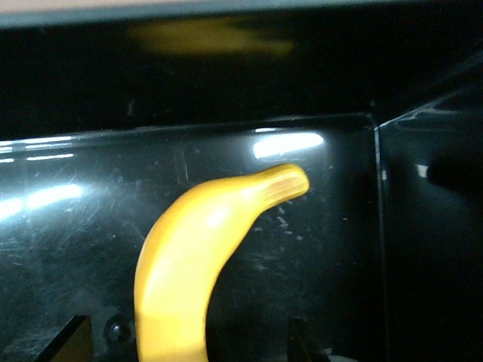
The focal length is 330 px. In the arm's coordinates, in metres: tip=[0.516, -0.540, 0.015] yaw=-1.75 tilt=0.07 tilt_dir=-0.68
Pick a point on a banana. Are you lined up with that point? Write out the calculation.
Banana: pixel (183, 293)
Going straight down, the gripper lands at: (189, 336)
Gap right in the image: about -0.002 m
Gap up in the image: about 0.026 m
Image right, in the arm's axes = (cos(yaw), sin(yaw)) = (cos(-1.75), sin(-1.75)) = (-0.178, -0.984)
Image up, in the arm's axes = (-sin(yaw), cos(yaw)) = (0.984, -0.178)
Move = gap right * image right + gap up * image up = -0.002 * (-0.178, -0.984) + 0.026 * (0.984, -0.178) = (0.026, -0.003) m
Target = tip + move = (0.516, -0.540) + (0.026, -0.003) = (0.542, -0.543) m
Distance to move = sqrt(0.026^2 + (-0.003)^2) = 0.026 m
Lined up (within 0.02 m)? 0.026 >= 0.02, so no
